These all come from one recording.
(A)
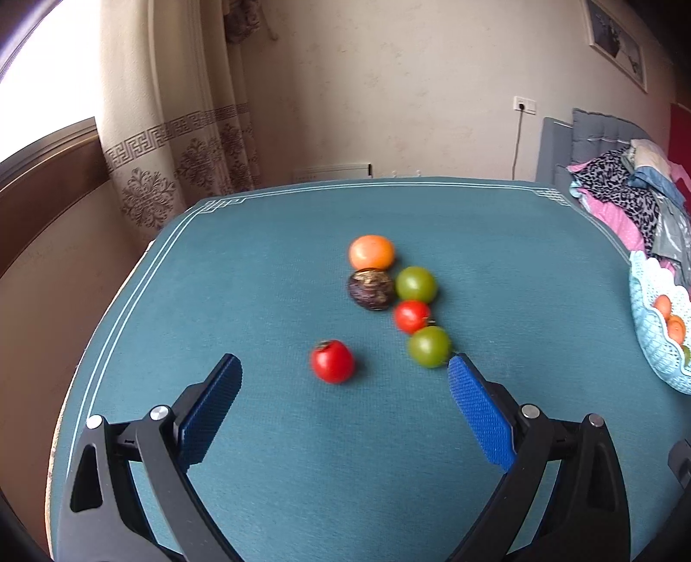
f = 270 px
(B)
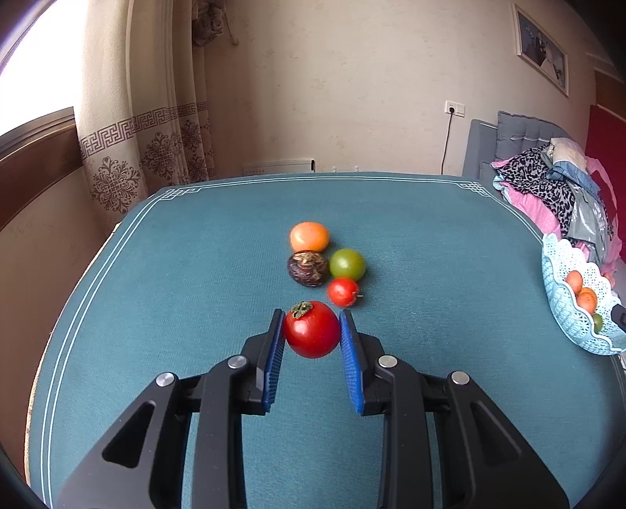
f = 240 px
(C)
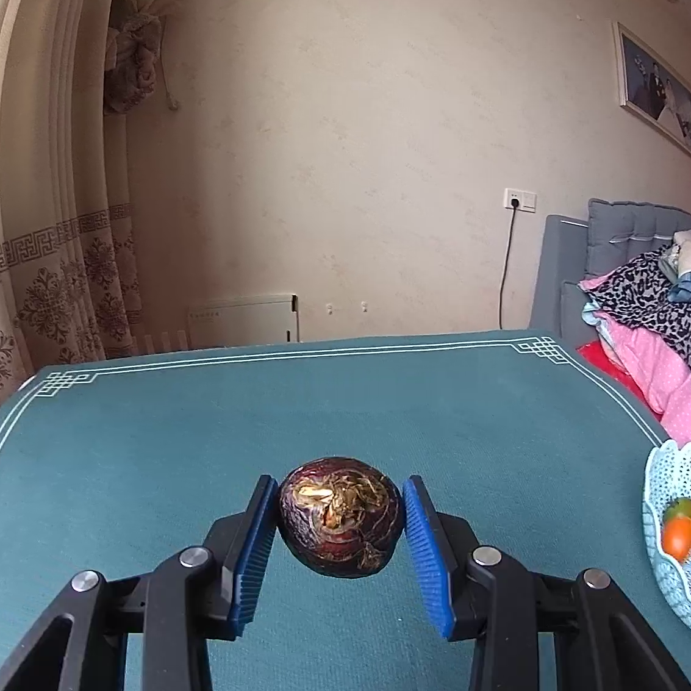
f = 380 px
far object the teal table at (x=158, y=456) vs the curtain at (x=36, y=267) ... The curtain.
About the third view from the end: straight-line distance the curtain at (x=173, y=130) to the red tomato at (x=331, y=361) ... 677mm.
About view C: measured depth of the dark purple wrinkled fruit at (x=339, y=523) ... 100mm.
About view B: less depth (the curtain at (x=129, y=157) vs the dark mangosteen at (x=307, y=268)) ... The dark mangosteen.
